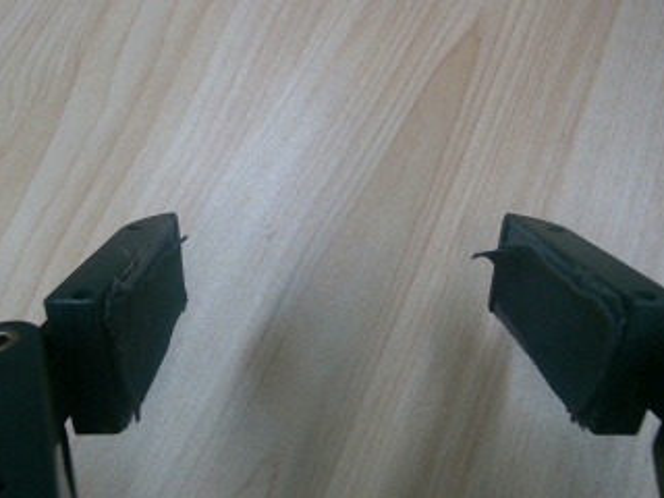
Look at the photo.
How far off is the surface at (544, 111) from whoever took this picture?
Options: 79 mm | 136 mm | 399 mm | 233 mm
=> 136 mm
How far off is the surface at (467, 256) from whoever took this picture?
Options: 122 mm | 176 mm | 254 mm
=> 122 mm
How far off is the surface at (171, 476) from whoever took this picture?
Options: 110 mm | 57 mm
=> 110 mm
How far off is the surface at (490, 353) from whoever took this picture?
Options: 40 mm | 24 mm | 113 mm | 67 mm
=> 113 mm
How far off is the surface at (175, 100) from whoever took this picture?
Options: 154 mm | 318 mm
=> 154 mm
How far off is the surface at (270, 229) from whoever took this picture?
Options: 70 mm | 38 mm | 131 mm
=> 131 mm
